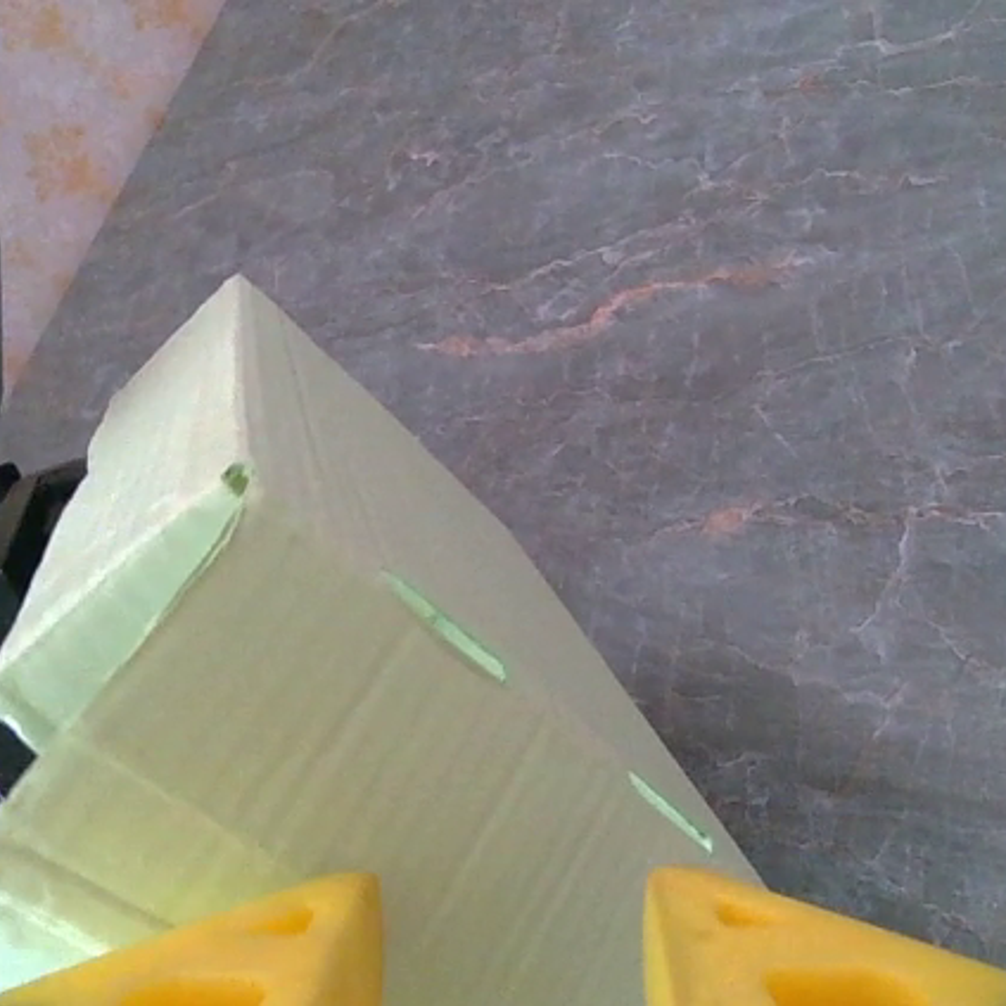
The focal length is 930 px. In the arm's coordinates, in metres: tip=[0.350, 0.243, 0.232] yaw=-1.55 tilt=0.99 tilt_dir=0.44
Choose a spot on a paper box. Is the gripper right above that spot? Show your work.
Paper box: at (288, 665)
Where the gripper would land: (592, 918)
Gap right in the image ~ -0.012 m
Gap up in the image ~ 0.022 m
Image right, in the arm's axes = (cos(yaw), sin(yaw)) = (cos(-1.55), sin(-1.55)) = (0.021, -1.000)
Image up, in the arm's axes = (-sin(yaw), cos(yaw)) = (1.000, 0.021)
Move = gap right * image right + gap up * image up = -0.012 * (0.021, -1.000) + 0.022 * (1.000, 0.021) = (0.022, 0.012) m
Target = tip + move = (0.350, 0.243) + (0.022, 0.012) = (0.372, 0.255) m
Distance to move = sqrt(0.022**2 + 0.012**2) = 0.025 m
Lined up (within 0.02 m)? 0.025 >= 0.02, so no
